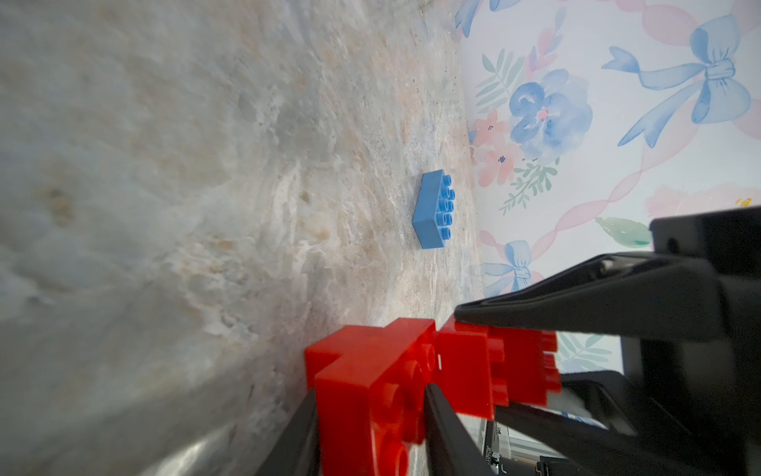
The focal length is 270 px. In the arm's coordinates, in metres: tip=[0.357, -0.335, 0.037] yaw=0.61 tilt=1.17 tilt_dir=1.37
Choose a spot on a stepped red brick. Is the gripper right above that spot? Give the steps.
Stepped red brick: pixel (494, 371)
Where the gripper would land: (318, 382)
Error right in the picture ≈ 0.037 m
Error up in the picture ≈ 0.004 m
Picture right, in the arm's axes = (cos(yaw), sin(yaw)) = (cos(0.61), sin(0.61)) = (0.820, 0.573)
Picture up, in the arm's axes = (-sin(yaw), cos(yaw)) = (-0.573, 0.820)
Move = error right × picture right + error up × picture up = 0.037 × (0.820, 0.573) + 0.004 × (-0.573, 0.820) = (0.028, 0.024) m
Goal = tip + move = (0.357, -0.335) + (0.028, 0.024) = (0.385, -0.311) m
Distance to move = √(0.028² + 0.024²) = 0.037 m
Lined up (within 0.02 m)? 0.037 ≥ 0.02, so no
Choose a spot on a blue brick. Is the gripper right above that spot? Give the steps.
Blue brick: pixel (432, 210)
Where the gripper would land: (318, 382)
Error right in the picture ≈ 0.109 m
Error up in the picture ≈ 0.098 m
Picture right, in the arm's axes = (cos(yaw), sin(yaw)) = (cos(0.61), sin(0.61)) = (0.820, 0.573)
Picture up, in the arm's axes = (-sin(yaw), cos(yaw)) = (-0.573, 0.820)
Move = error right × picture right + error up × picture up = 0.109 × (0.820, 0.573) + 0.098 × (-0.573, 0.820) = (0.033, 0.143) m
Goal = tip + move = (0.357, -0.335) + (0.033, 0.143) = (0.390, -0.192) m
Distance to move = √(0.033² + 0.143²) = 0.147 m
Lined up (within 0.02 m)? 0.147 ≥ 0.02, so no
